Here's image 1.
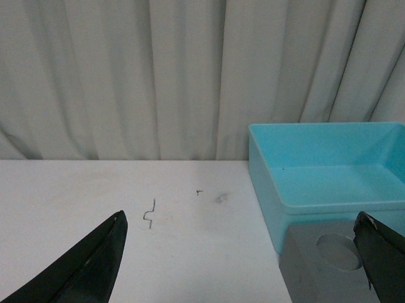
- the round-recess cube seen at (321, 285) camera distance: 26.8 centimeters
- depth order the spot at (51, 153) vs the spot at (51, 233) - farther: The spot at (51, 153)
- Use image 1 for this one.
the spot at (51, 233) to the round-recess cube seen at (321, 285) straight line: 39.6 centimeters
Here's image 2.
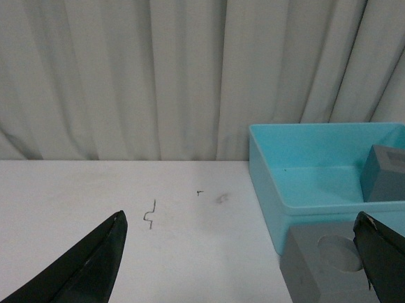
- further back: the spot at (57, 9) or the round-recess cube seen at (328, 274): The spot at (57, 9)
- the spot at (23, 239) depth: 43.2 centimeters
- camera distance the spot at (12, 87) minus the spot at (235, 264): 12.9 centimeters
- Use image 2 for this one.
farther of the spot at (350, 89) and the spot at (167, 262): The spot at (350, 89)
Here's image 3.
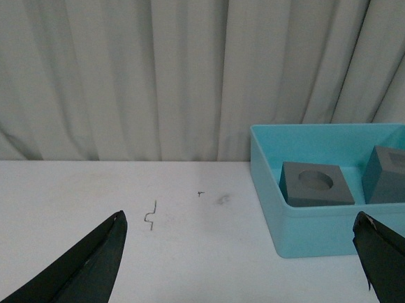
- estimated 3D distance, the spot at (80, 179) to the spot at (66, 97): 16.1 centimeters
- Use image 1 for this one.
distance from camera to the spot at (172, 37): 46.0 centimeters
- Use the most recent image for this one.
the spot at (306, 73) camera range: 50.3 centimeters
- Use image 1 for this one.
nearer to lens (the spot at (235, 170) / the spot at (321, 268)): The spot at (321, 268)
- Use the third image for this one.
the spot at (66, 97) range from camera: 53.3 centimeters
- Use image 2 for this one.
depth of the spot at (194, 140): 58.7 centimeters
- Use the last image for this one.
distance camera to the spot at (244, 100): 51.7 centimeters
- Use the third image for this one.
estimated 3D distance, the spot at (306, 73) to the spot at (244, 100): 12.1 centimeters
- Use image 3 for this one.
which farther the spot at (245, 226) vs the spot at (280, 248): The spot at (245, 226)
